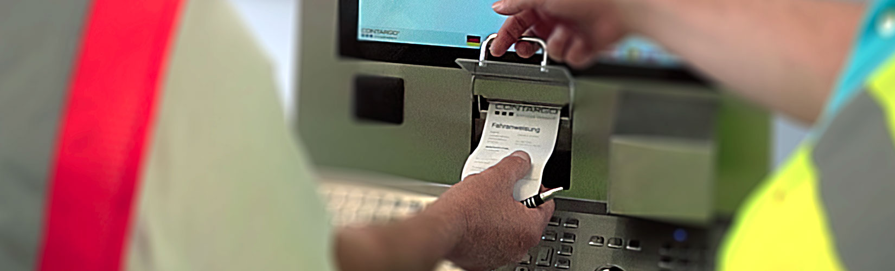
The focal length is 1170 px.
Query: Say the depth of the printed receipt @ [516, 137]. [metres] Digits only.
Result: 1.288
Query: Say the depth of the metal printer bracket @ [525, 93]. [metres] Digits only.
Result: 1.276
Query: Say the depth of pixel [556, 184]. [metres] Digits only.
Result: 1.262
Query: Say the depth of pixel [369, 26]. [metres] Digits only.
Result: 1.412
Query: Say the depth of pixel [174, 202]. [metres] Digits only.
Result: 1.075
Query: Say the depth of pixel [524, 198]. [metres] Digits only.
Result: 1.259
